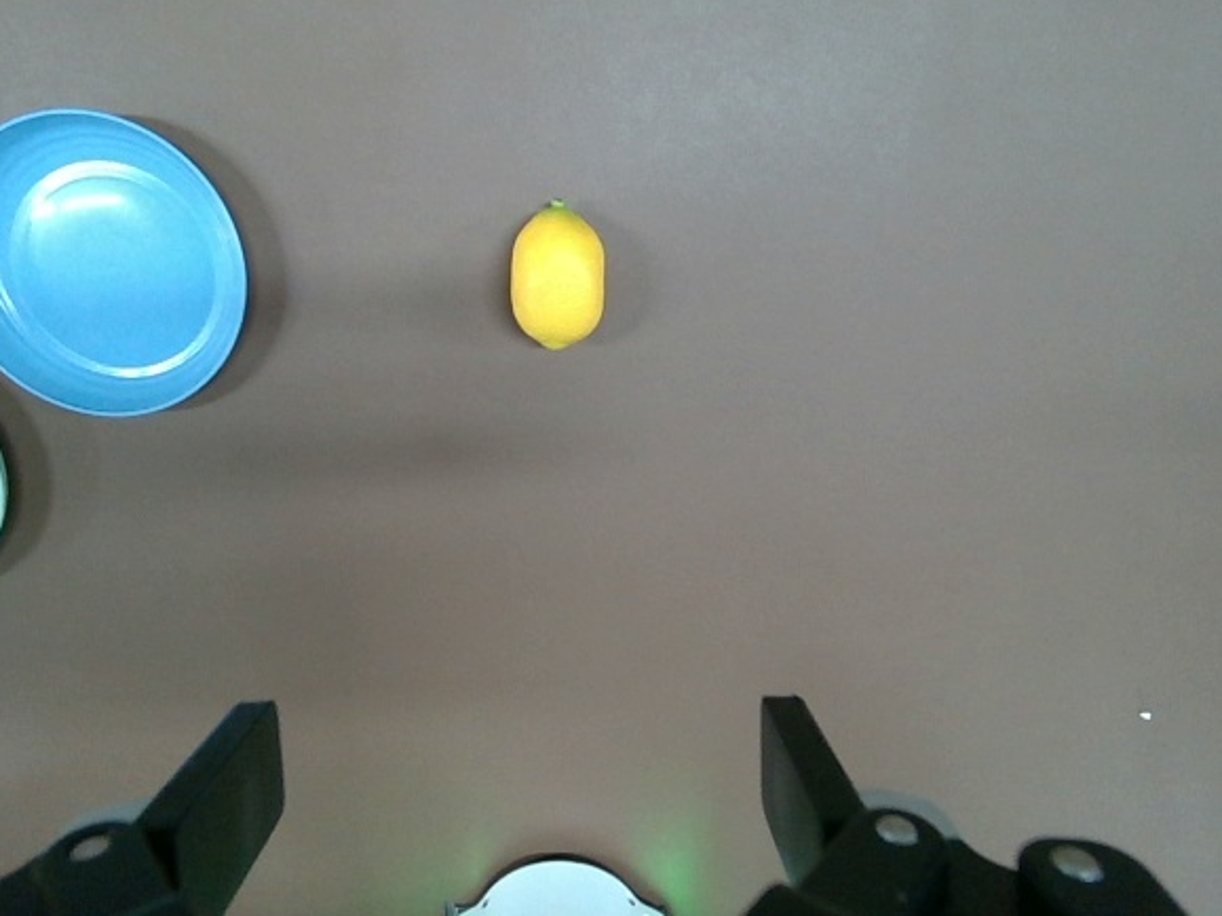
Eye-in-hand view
approx. length of the lemon:
9.6 cm.
estimated width of the lemon:
5.8 cm.
